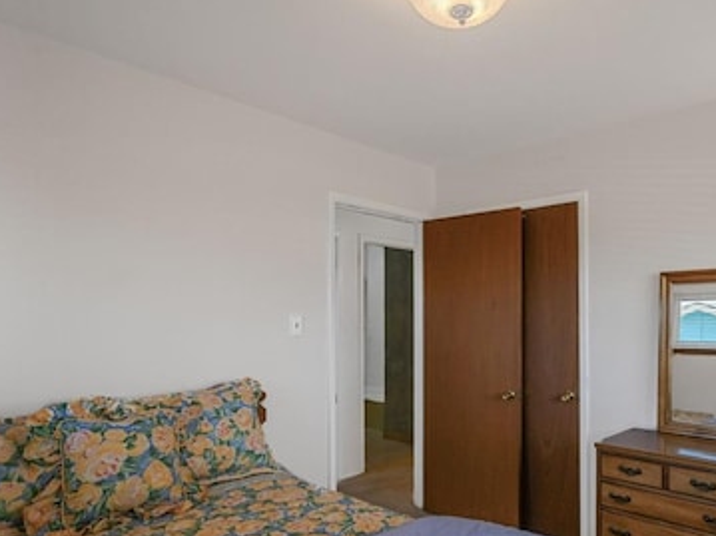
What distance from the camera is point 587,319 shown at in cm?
265

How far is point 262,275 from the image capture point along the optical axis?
2837 mm

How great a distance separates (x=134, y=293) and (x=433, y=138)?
5.92 feet

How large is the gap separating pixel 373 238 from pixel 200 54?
2361 millimetres

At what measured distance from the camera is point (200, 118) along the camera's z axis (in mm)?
2713

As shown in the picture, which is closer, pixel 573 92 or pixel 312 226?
pixel 573 92

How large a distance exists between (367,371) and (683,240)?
12.5 ft

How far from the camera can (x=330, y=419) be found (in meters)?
2.97

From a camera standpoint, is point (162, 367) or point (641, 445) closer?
point (641, 445)

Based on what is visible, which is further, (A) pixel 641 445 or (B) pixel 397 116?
(B) pixel 397 116

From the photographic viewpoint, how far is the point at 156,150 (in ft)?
8.51

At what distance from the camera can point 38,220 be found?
2.28m

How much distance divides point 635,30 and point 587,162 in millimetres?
1036

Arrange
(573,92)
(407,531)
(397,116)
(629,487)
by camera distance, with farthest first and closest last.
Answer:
(397,116) > (573,92) > (629,487) > (407,531)

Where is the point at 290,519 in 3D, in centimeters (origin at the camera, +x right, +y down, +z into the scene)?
(-20, 82, 164)

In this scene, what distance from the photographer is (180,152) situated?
2.65 m

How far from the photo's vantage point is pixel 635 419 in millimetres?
2368

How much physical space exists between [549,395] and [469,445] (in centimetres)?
63

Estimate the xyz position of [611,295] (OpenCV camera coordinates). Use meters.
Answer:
(1.41, 0.15, 2.57)

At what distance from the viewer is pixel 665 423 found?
7.21ft

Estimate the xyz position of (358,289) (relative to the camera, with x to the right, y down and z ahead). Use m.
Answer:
(0.05, 0.20, 4.34)

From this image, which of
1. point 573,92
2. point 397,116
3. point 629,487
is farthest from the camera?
point 397,116

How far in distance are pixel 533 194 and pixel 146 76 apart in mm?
2063
